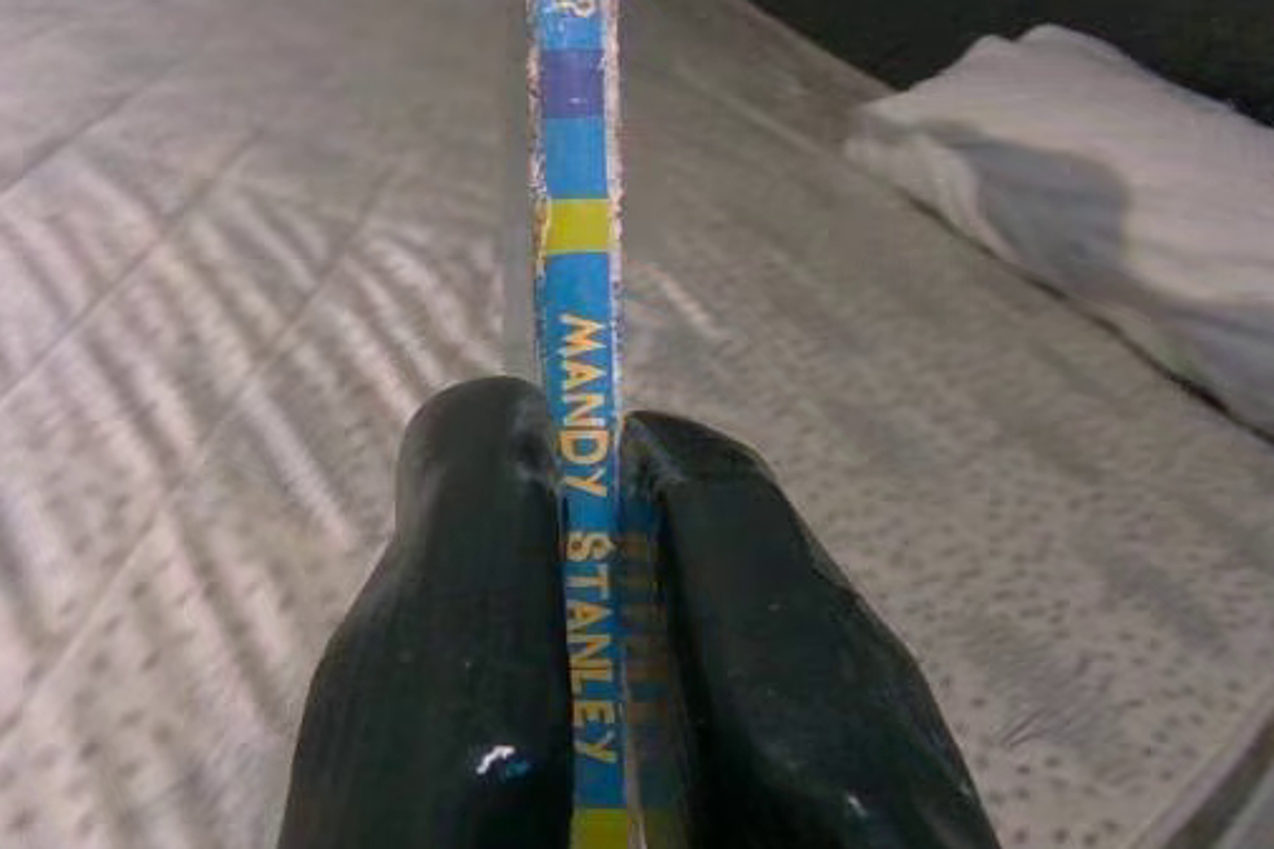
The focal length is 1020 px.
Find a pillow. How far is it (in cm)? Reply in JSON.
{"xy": [1101, 177], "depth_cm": 92.1}
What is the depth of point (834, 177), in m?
1.029
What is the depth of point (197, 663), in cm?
38.7
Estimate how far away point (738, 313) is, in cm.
72.7
